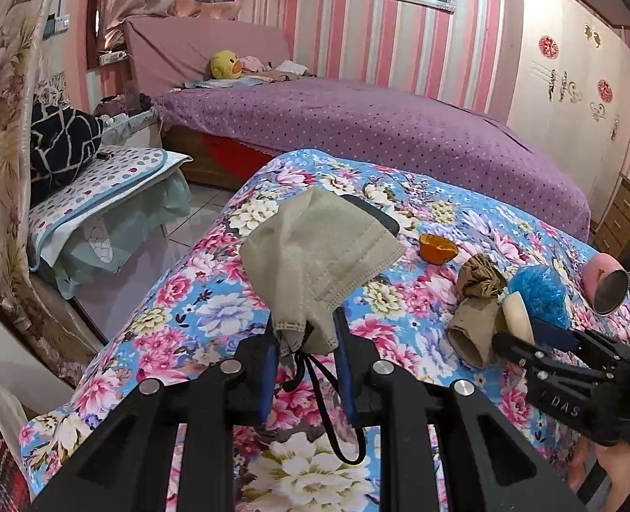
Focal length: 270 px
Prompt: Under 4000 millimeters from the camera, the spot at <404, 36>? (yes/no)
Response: yes

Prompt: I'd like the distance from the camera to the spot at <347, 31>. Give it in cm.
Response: approx. 201.0 centimeters

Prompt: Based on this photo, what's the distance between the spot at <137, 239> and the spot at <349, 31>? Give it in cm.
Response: approx. 280.8 centimeters

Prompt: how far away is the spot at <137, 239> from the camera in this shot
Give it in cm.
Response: approx. 48.8 centimeters

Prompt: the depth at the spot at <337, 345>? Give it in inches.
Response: approx. 3.8 inches

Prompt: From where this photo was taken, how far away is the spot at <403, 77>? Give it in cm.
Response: approx. 217.2 centimeters

